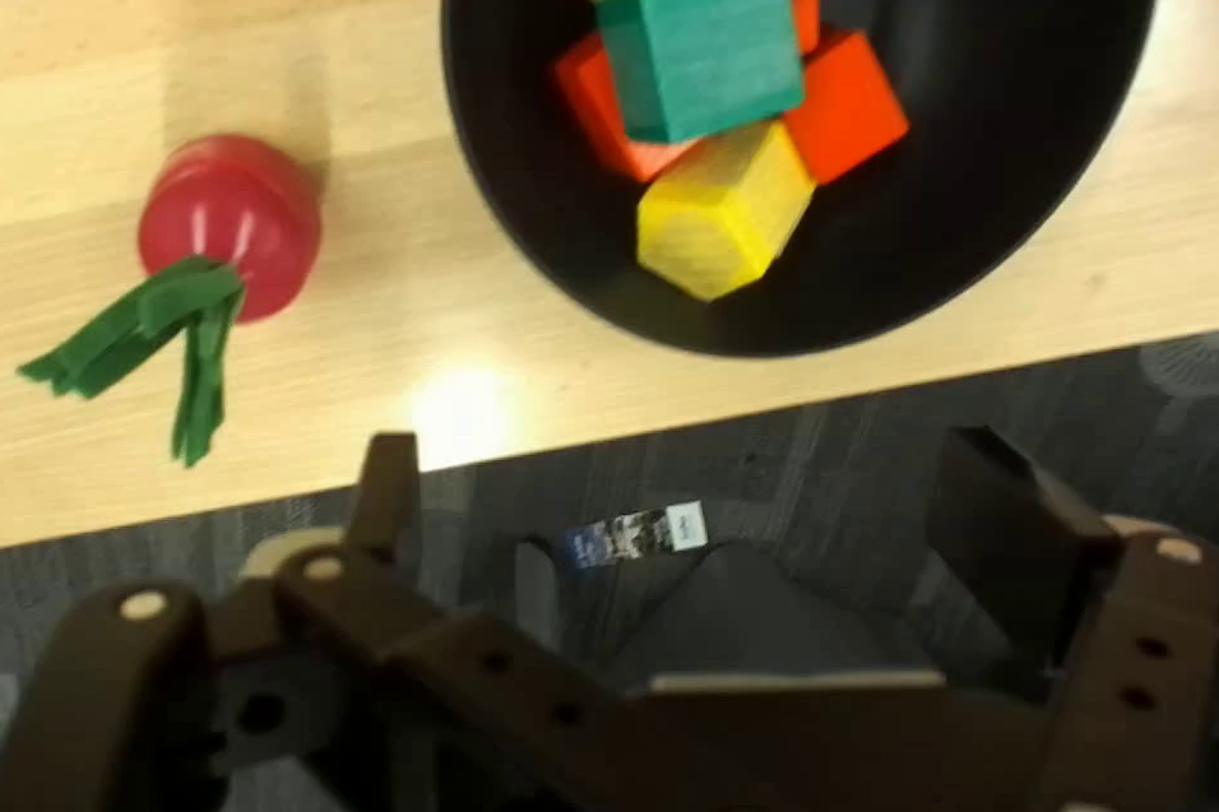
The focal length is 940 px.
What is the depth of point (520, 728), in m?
0.079
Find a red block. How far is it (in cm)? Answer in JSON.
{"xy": [848, 121], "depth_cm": 26.6}
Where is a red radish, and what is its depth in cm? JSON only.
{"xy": [231, 210], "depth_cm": 26.1}
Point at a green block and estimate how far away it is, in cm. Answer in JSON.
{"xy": [701, 28], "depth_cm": 22.2}
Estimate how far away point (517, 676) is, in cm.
8.6
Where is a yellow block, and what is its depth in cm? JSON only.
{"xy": [723, 207], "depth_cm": 24.9}
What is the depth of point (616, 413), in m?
0.354
